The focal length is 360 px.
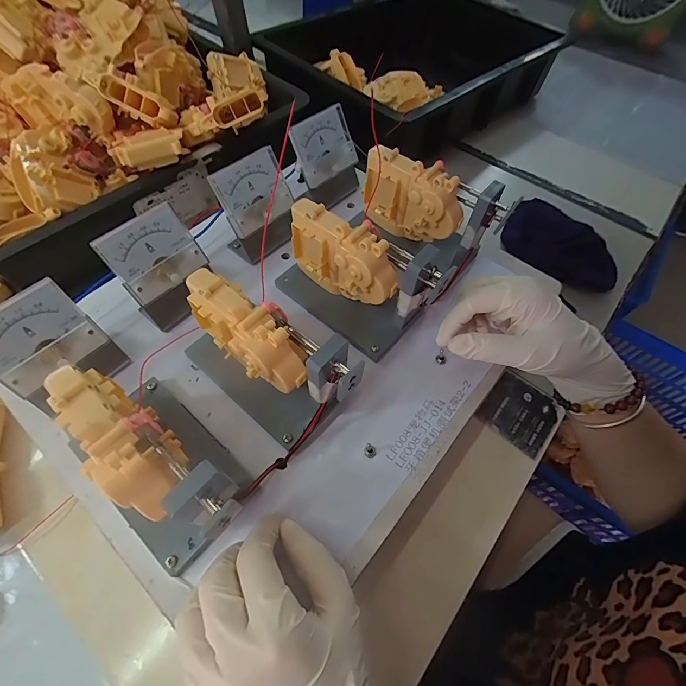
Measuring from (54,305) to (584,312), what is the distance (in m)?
0.520

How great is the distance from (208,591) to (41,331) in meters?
0.200

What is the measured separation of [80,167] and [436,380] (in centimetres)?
40.6

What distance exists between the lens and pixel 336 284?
1.026ft

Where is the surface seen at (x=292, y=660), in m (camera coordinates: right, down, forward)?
(-0.023, 0.145, 0.166)

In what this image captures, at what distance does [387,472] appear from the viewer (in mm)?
260

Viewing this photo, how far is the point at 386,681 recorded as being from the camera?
10.07 inches

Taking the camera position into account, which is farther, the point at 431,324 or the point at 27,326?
the point at 431,324

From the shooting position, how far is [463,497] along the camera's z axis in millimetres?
319

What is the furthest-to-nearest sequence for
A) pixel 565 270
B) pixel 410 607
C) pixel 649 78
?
pixel 649 78 > pixel 565 270 > pixel 410 607

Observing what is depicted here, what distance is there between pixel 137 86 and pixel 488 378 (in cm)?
43.3

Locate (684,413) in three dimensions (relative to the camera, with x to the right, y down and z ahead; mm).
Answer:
(883, 183, 943)

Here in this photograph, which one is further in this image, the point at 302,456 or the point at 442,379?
the point at 442,379

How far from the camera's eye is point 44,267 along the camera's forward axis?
1.191 feet

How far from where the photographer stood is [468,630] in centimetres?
37.6

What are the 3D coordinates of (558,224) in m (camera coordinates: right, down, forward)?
(0.261, -0.143, 0.441)

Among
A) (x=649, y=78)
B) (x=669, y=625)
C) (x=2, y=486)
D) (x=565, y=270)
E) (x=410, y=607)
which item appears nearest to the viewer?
(x=669, y=625)

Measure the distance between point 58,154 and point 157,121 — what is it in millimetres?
100

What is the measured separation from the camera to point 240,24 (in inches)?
19.74

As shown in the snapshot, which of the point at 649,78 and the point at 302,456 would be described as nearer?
the point at 302,456

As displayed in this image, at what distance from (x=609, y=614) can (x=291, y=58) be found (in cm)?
68.1

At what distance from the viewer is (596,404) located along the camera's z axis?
0.969ft

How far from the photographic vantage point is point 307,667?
16.9cm
